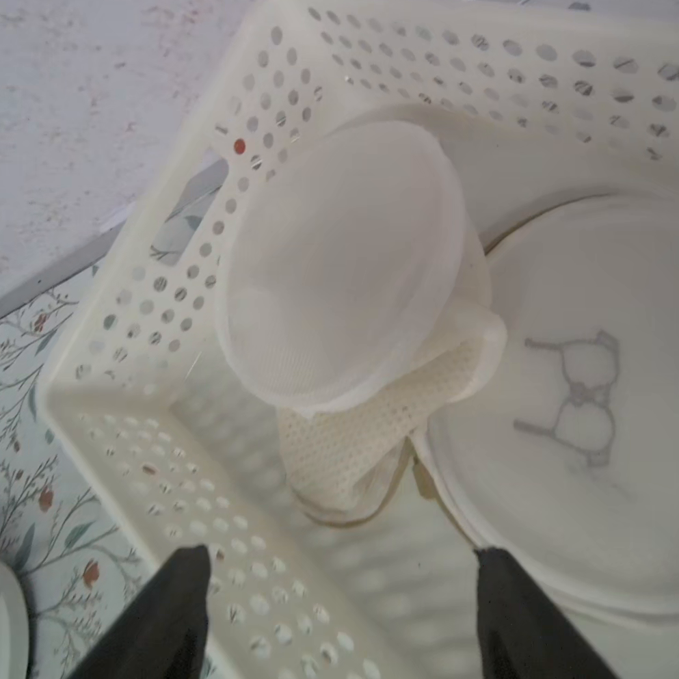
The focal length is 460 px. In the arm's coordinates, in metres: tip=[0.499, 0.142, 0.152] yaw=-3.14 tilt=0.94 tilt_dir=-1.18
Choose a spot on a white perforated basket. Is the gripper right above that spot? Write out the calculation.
White perforated basket: pixel (143, 453)
Spot straight below the gripper: (476, 543)
Offset right in the image ≈ -0.160 m
Offset up in the image ≈ 0.038 m
Image right, in the arm's axes = (cos(yaw), sin(yaw)) = (cos(-3.14), sin(-3.14)) = (-1.000, -0.002)
Image up, in the arm's axes = (-sin(yaw), cos(yaw)) = (0.002, -1.000)
Move = offset right × image right + offset up × image up = -0.160 × (-1.000, -0.002) + 0.038 × (0.002, -1.000) = (0.160, -0.038) m
Goal = tip + move = (0.499, 0.142) + (0.160, -0.038) = (0.659, 0.104) m
Distance to move = √(0.160² + (-0.038)²) = 0.164 m
Lined up (within 0.02 m)? 0.164 ≥ 0.02, so no
